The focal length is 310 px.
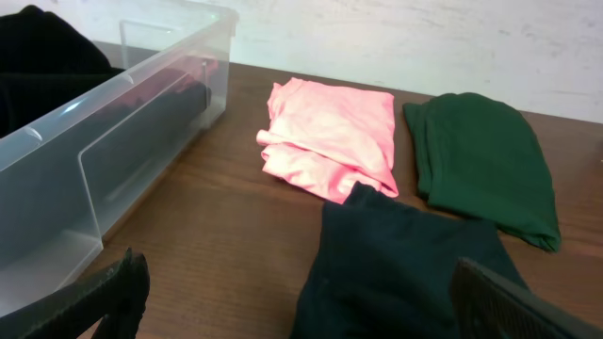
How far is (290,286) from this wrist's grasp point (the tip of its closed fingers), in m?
0.170

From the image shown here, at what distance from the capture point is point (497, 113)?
42.7 cm

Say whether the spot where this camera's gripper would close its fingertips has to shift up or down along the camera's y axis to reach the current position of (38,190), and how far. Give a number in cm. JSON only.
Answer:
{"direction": "up", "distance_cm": 2.1}

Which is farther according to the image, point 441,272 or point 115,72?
point 115,72

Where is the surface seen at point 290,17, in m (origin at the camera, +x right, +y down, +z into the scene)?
(-0.014, -0.270, 0.545)

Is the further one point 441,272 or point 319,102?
point 319,102

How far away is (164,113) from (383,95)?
13.47 inches

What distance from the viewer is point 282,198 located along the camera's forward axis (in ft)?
1.081

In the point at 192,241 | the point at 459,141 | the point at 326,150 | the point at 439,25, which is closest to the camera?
the point at 192,241

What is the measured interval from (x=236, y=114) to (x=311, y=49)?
0.221 metres

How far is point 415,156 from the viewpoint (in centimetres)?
38.6

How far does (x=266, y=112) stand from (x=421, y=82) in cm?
31.9

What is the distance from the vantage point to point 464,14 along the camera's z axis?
505mm

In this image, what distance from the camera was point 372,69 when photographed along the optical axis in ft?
1.906

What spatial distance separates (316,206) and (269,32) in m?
0.386

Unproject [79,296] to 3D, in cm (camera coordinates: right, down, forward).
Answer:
(-4.8, 2.8, 6.7)

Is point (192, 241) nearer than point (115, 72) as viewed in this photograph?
Yes

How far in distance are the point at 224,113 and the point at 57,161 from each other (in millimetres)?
278

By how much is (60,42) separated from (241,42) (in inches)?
11.34

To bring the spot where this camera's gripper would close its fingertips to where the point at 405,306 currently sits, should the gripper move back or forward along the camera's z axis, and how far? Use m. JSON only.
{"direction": "forward", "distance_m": 0.124}

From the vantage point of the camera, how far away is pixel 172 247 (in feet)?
0.883

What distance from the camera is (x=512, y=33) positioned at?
51.2 cm

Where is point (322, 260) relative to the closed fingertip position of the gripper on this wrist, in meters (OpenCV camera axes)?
(0.020, 0.042, 0.160)

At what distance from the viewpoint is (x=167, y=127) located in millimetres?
312

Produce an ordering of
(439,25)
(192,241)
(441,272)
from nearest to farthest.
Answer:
(441,272) < (192,241) < (439,25)

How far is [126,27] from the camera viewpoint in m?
0.512

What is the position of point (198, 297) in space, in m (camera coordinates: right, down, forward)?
(-0.078, 0.101, 0.237)
